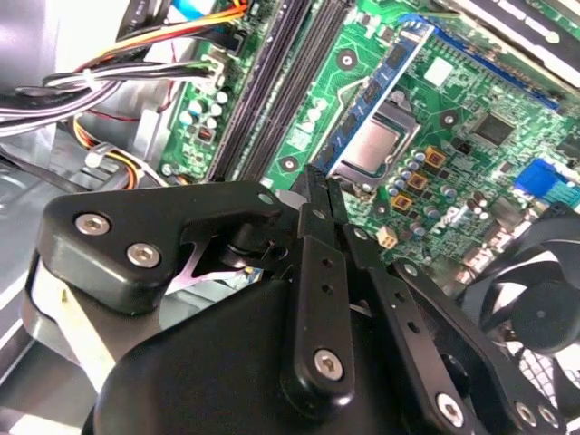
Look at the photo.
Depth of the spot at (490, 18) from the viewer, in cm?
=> 13.5 cm
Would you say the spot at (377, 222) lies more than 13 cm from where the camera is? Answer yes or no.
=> yes
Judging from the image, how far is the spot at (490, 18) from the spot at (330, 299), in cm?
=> 12.7 cm
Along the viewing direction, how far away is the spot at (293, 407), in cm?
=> 6.2 cm
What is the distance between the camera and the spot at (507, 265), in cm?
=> 21.6 cm
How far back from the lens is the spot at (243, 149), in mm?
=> 238 mm
